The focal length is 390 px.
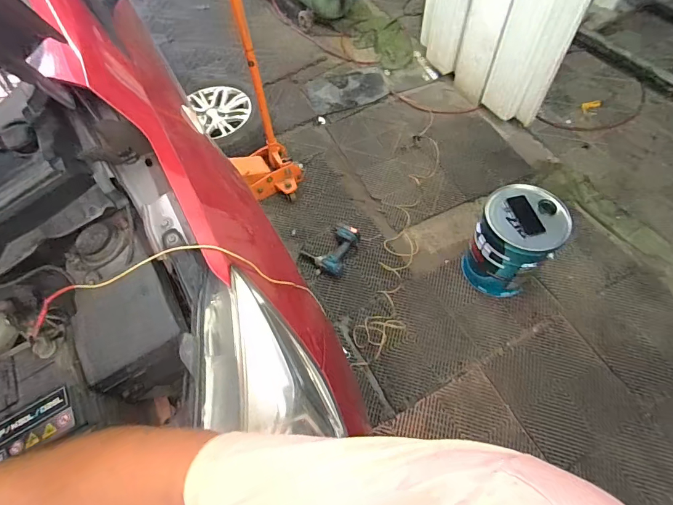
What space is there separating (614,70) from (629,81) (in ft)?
0.382

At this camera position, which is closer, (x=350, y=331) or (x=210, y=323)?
(x=210, y=323)

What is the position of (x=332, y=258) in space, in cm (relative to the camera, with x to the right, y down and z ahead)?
(-1.7, 2.6, 171.2)

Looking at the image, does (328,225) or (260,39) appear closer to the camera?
(328,225)

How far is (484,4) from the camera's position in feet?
6.210

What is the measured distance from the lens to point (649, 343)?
1.427 m

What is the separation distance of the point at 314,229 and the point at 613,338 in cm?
127.5

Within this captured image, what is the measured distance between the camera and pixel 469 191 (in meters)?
1.971

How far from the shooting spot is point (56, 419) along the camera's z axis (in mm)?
499

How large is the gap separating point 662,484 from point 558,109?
1.676 m

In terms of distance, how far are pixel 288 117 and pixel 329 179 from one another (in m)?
0.566

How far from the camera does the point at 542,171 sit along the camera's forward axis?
75.30 inches

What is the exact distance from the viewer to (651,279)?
151.1 centimetres

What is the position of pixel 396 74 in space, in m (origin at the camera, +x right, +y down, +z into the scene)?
(0.378, -1.114, 2.445)

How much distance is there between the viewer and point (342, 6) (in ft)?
8.090

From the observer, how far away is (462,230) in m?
1.782

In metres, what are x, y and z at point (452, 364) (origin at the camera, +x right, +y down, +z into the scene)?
(0.439, 0.427, 1.480)

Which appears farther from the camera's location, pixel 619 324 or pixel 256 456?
pixel 619 324

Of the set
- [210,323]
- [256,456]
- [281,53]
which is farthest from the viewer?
[281,53]

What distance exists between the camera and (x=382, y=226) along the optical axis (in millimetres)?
1830

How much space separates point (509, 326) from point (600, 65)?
70.87 inches

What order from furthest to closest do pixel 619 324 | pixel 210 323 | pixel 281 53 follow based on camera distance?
1. pixel 281 53
2. pixel 619 324
3. pixel 210 323

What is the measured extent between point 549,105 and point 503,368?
139.0cm
